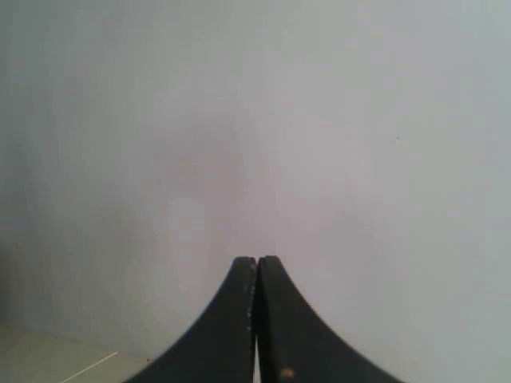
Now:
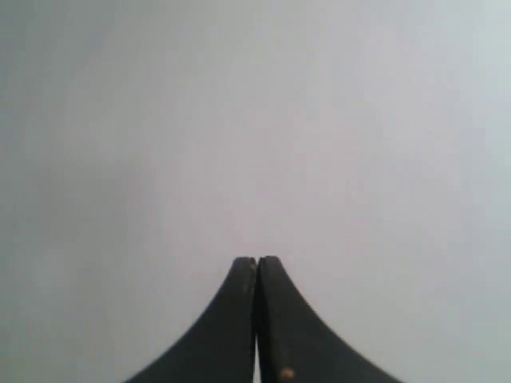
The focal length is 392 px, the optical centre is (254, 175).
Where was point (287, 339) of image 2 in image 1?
on the gripper
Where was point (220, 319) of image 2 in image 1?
on the gripper
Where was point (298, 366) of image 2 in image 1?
on the gripper
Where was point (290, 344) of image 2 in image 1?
on the gripper
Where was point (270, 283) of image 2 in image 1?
on the gripper
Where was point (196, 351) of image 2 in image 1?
on the gripper
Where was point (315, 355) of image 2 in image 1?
on the gripper
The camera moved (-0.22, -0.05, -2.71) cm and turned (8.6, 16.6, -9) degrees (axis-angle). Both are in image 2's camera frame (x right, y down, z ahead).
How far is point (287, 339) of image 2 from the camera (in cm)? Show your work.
Same point in image 1: it moves with the camera, so can't triangulate
Depth by eye: about 7.4 cm
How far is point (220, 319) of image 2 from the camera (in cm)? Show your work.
Same point in image 1: it moves with the camera, so can't triangulate
Depth by eye: about 8.1 cm
